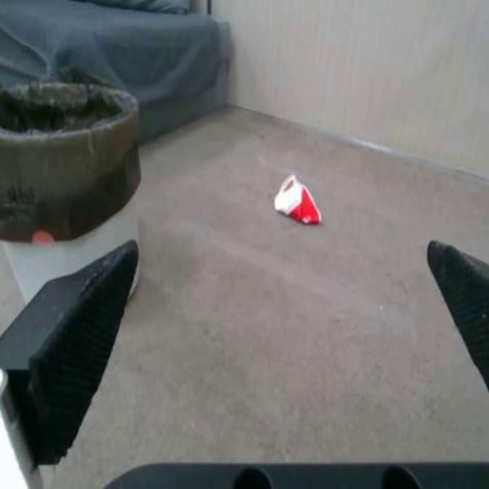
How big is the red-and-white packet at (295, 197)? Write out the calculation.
Real span: about 11.8 cm
Edges: (279, 190), (317, 207)
Apparent span = sqrt((317 - 279)^2 + (207 - 190)^2) = 42 px
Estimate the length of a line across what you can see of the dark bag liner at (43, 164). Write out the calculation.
Real span: about 25.0 cm
Edges: (40, 83), (46, 232)
Apparent span = sqrt((46 - 40)^2 + (232 - 83)^2) = 149 px
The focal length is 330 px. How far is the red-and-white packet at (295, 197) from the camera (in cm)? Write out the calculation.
Depth = focal length * real span / apparent span = 330 * 11.8 / 42 = 92.7 cm
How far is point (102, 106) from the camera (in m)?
0.612
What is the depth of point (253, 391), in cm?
49.0
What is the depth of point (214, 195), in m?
0.953
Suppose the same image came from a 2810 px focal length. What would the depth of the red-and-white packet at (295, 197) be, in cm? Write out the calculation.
Depth = focal length * real span / apparent span = 2810 * 11.8 / 42 = 789.5 cm
